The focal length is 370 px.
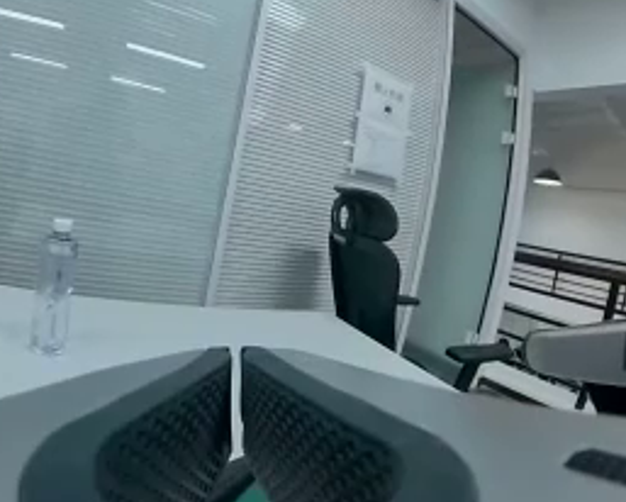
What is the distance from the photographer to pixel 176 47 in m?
1.011

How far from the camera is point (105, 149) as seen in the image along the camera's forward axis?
3.170ft

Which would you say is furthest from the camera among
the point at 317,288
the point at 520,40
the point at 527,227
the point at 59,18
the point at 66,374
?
the point at 527,227

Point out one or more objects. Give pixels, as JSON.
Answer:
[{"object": "clear plastic water bottle", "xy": [54, 288]}]

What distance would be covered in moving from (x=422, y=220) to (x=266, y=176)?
0.910 m

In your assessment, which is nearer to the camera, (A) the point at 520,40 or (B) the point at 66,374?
(B) the point at 66,374

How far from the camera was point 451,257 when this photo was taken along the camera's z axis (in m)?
2.562

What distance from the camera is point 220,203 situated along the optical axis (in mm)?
1228

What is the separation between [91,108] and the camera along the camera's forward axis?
2.982 ft

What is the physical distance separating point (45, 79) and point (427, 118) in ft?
5.492

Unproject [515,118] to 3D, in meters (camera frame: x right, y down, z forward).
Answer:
(1.431, -0.852, 2.368)

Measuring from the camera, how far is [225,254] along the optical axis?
1.279 metres

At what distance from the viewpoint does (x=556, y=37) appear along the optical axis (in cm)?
222.9

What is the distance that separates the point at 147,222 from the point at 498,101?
243.2 cm

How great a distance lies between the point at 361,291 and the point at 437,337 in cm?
170.4

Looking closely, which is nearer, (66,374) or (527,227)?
(66,374)

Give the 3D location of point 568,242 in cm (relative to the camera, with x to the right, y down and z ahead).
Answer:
(367.7, 0.4, 502.5)

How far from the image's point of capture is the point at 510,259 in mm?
2519
